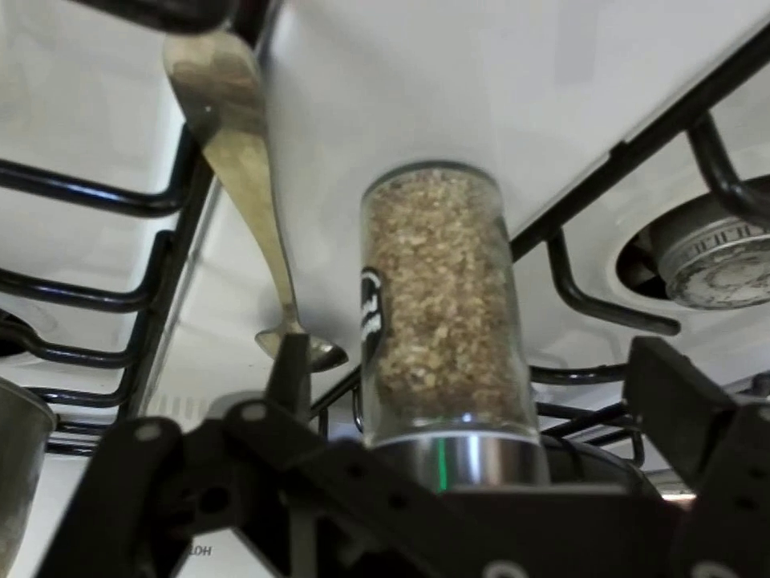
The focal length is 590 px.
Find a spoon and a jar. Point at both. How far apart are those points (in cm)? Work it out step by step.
Spoon: pixel (212, 69), depth ~ 13.6 cm
Jar: pixel (447, 384), depth ~ 14.6 cm
Gap across the image ~ 9.3 cm
Depth gap = 14.6 - 13.6 = 1.0 cm
Total distance = sqrt(gap across the image**2 + depth gap**2) = sqrt(9.3**2 + 1.0**2) = 9.4 cm
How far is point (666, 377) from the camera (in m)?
0.138
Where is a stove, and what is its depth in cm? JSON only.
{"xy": [134, 251], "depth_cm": 24.2}
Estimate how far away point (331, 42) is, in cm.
13.9
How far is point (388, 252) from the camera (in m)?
0.170
